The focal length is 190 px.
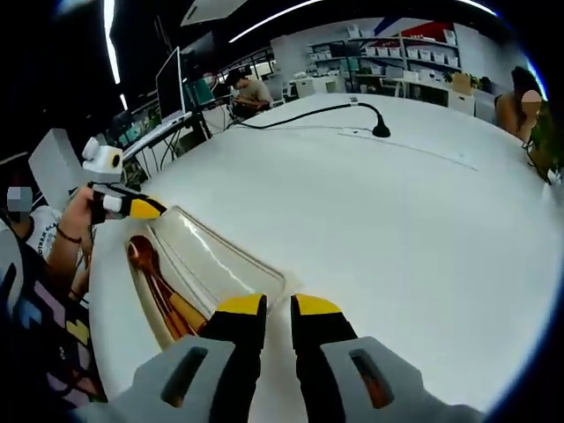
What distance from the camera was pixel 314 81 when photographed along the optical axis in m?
2.571

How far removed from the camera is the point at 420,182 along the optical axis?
7.31 inches

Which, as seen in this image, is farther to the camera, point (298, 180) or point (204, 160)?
point (204, 160)

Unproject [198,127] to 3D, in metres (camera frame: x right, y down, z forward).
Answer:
(-0.337, -0.347, 0.663)

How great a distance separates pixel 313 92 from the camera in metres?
2.669

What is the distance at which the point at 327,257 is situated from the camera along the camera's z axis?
150 mm

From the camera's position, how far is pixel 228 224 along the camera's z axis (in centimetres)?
21.5

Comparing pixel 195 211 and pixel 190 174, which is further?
pixel 190 174

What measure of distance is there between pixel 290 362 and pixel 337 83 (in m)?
4.118

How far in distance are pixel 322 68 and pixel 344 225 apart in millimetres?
5278

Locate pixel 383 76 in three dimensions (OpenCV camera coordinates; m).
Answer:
(2.442, -3.164, 2.981)

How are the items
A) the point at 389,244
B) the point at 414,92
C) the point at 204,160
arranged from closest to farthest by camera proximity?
the point at 389,244 < the point at 204,160 < the point at 414,92

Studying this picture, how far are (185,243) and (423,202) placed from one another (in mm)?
286

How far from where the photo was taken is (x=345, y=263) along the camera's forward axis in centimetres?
14.2

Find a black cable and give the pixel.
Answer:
[307,113]

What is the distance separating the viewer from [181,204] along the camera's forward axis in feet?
0.938

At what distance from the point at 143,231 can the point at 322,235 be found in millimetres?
291

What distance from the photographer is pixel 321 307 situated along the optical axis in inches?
3.44
